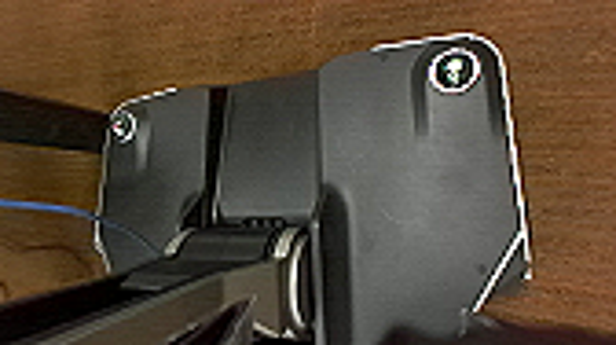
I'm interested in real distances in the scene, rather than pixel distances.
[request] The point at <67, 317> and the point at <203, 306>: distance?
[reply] about 8.9 centimeters
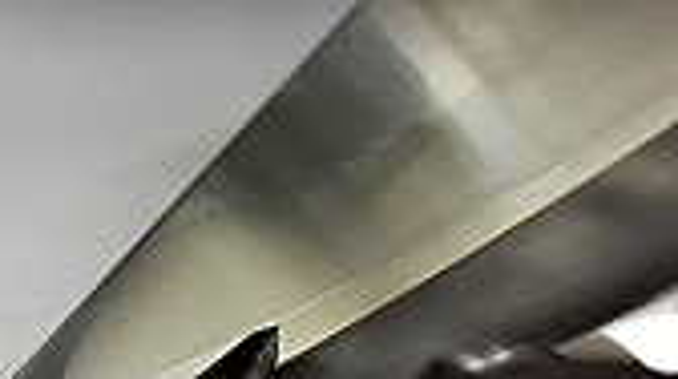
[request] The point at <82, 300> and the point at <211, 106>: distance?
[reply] about 11.3 centimeters
